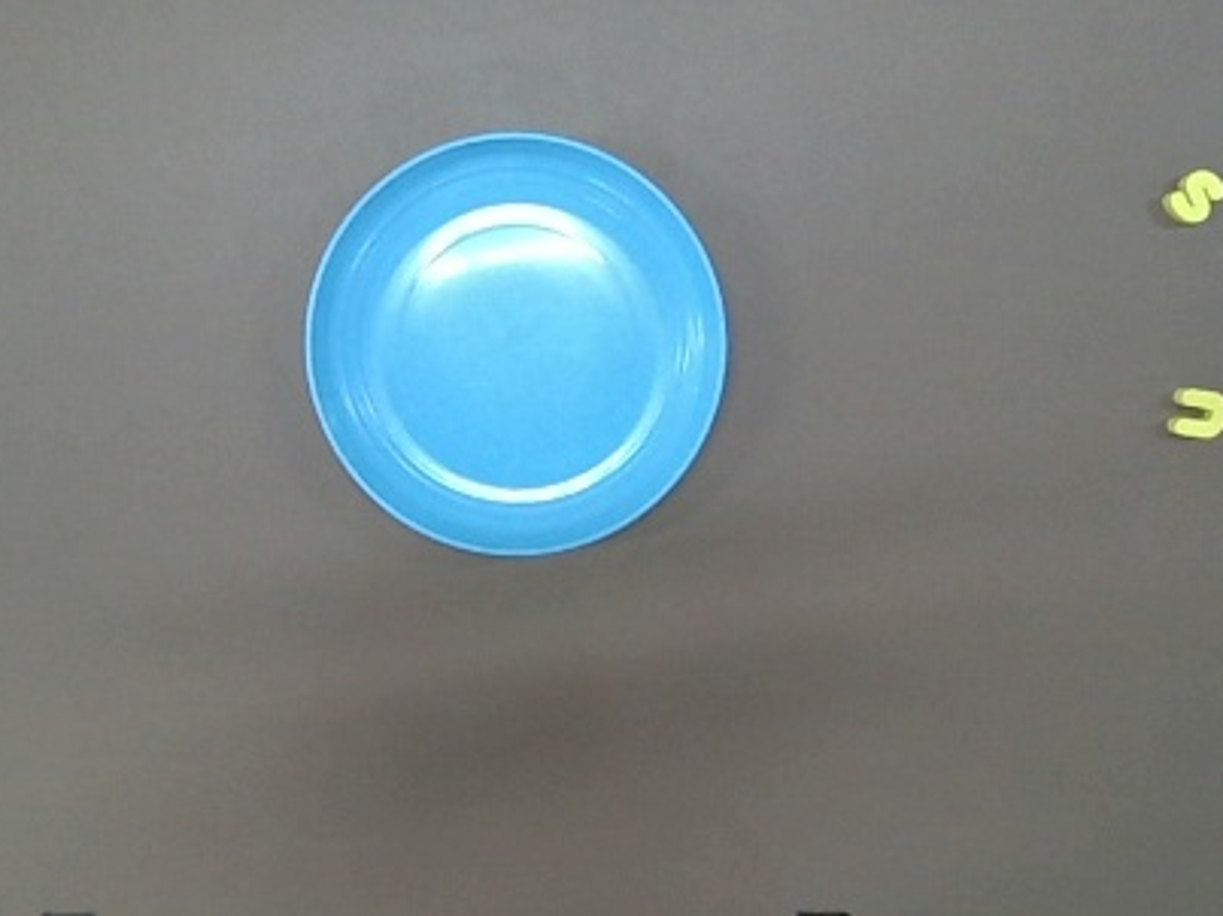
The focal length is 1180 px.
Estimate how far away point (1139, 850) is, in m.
0.61
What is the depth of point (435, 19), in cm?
54.9
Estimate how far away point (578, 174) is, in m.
0.55
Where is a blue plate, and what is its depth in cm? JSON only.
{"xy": [520, 307], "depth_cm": 56.5}
